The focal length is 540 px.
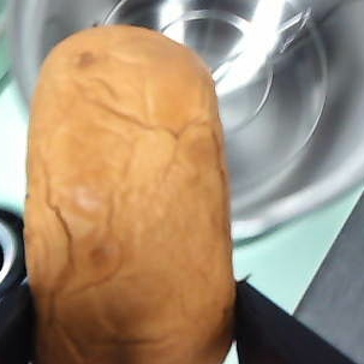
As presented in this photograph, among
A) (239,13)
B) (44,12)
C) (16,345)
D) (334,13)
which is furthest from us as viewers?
(239,13)

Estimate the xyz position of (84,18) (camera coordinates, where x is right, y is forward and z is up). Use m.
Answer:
(-0.042, 0.230, 0.071)

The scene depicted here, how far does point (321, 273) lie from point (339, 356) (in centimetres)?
24.0

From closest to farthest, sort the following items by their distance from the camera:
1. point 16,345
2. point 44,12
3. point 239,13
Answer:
point 16,345
point 44,12
point 239,13

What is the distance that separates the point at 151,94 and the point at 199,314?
0.046m

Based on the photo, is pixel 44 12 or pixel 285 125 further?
pixel 285 125

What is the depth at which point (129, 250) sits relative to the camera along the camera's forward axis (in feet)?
0.342

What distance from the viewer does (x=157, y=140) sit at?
0.110m

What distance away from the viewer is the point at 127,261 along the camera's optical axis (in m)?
0.104

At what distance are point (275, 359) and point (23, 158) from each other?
0.203 metres

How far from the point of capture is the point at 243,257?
0.268 m

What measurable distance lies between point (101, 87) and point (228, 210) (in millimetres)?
38

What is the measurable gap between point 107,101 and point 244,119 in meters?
0.149

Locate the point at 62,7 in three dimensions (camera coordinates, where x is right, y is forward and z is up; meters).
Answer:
(-0.048, 0.215, 0.071)

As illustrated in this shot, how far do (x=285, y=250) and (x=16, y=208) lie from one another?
134 millimetres

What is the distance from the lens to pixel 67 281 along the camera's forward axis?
0.340 ft

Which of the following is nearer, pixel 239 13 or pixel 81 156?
pixel 81 156

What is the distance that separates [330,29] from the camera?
238mm

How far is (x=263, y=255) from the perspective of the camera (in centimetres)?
26.8

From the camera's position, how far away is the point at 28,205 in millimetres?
110

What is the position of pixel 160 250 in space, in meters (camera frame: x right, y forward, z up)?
(-0.004, 0.106, -0.013)

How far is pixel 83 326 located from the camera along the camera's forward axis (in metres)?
0.104
